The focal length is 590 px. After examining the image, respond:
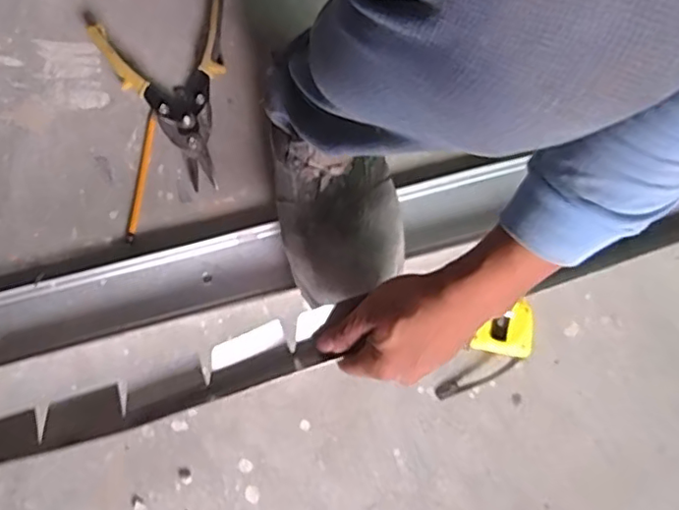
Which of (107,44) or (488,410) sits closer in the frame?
(107,44)

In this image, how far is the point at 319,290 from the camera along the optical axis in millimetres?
613

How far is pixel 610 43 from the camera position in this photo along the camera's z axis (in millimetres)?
207

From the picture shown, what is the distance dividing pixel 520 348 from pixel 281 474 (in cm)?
28.6

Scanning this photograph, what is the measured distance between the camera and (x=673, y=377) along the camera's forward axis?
30.45 inches

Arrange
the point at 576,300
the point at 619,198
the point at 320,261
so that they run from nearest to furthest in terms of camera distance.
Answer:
the point at 619,198
the point at 320,261
the point at 576,300

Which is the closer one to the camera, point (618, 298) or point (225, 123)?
point (225, 123)

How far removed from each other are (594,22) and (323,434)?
0.560 metres

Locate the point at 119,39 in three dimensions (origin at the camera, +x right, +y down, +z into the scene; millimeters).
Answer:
(-263, -257, 647)

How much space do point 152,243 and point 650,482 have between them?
599 millimetres

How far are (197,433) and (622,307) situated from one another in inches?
19.64

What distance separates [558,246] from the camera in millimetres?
465

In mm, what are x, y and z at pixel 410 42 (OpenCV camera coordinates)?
(28, -90, 249)

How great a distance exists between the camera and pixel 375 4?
0.829ft

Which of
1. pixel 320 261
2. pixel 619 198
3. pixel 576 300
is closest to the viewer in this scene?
pixel 619 198

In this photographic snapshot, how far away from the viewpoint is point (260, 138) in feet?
2.240

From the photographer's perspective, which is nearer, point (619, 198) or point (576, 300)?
point (619, 198)

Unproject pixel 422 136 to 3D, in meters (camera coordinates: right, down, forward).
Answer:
(0.041, -0.064, 0.320)

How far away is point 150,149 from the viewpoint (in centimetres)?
65.4

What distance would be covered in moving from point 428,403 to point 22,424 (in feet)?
1.381

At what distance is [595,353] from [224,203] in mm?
445

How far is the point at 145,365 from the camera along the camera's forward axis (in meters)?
0.643

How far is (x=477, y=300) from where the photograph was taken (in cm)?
49.2
